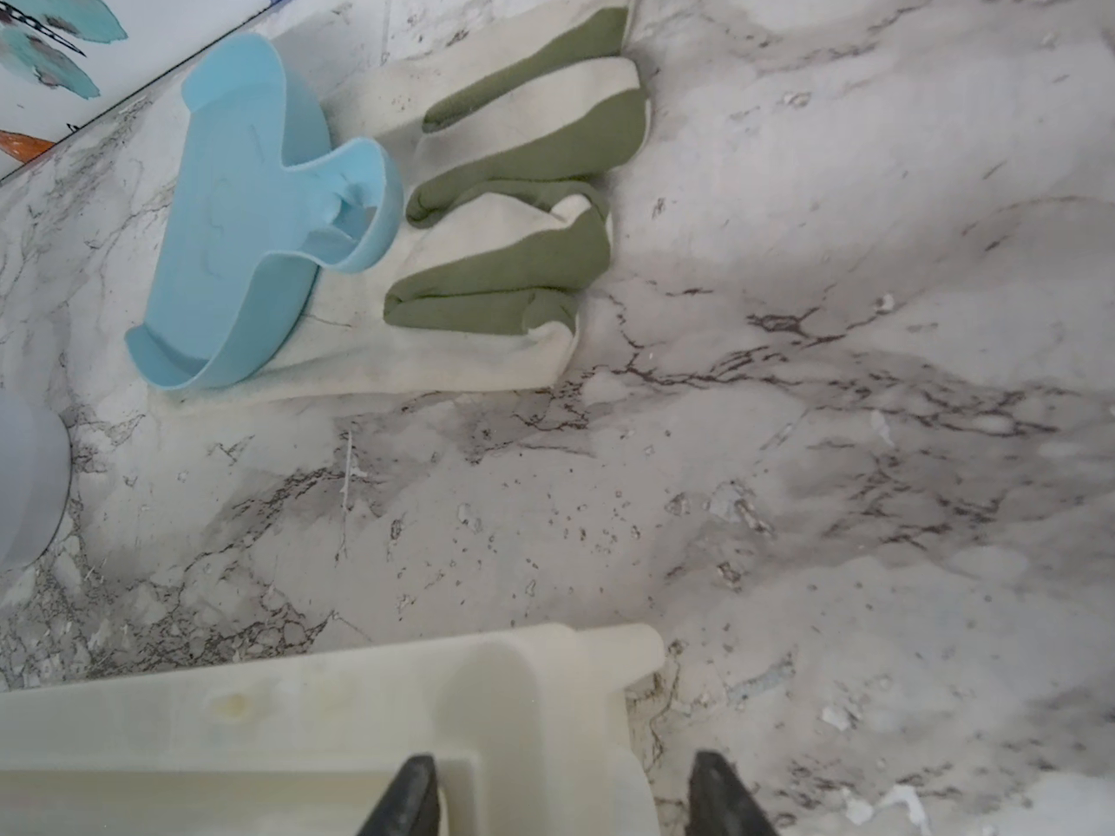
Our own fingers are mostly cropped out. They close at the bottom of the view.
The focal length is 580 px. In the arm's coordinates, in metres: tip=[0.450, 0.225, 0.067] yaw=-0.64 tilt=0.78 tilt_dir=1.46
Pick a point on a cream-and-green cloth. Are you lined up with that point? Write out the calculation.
Cream-and-green cloth: at (503, 119)
Spot straight below the gripper: (553, 792)
Offset right in the picture ~ -0.047 m
Offset up in the picture ~ 0.176 m
Picture right, in the arm's axes = (cos(yaw), sin(yaw)) = (cos(-0.64), sin(-0.64)) = (0.802, -0.597)
Picture up, in the arm's axes = (-sin(yaw), cos(yaw)) = (0.597, 0.802)
Move = offset right * picture right + offset up * picture up = -0.047 * (0.802, -0.597) + 0.176 * (0.597, 0.802) = (0.067, 0.169) m
New position = tip + move = (0.450, 0.225) + (0.067, 0.169) = (0.517, 0.394) m
Length of the move = sqrt(0.067**2 + 0.169**2) = 0.182 m
Lined up (within 0.02 m)? 0.182 >= 0.02, so no
